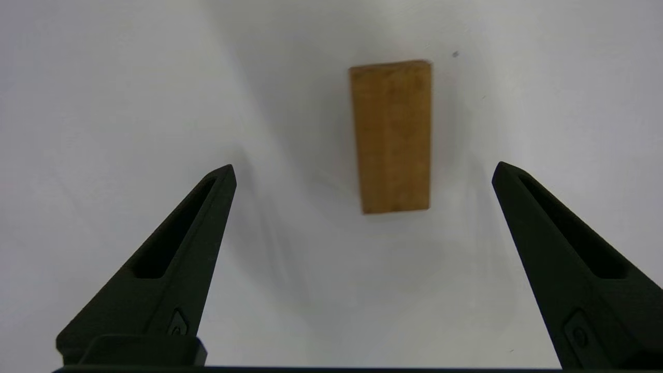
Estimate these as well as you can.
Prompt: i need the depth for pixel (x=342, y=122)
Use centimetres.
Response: ~14.7 cm

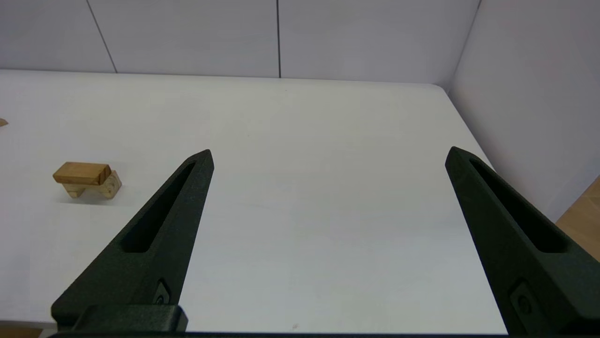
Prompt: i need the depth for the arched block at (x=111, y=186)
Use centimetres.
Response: ~40.0 cm

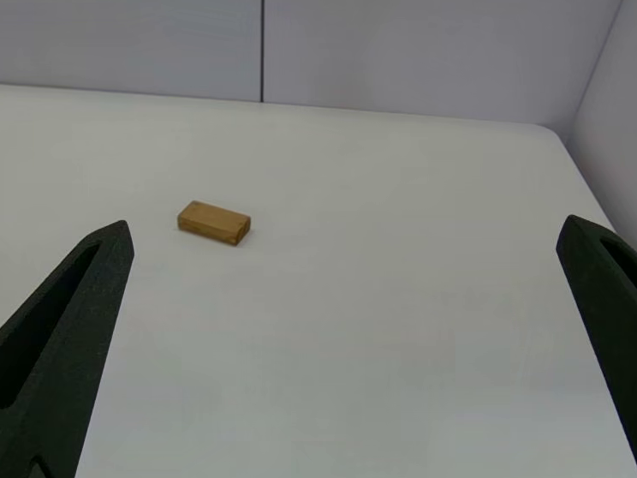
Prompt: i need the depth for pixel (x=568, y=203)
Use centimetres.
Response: ~56.0 cm

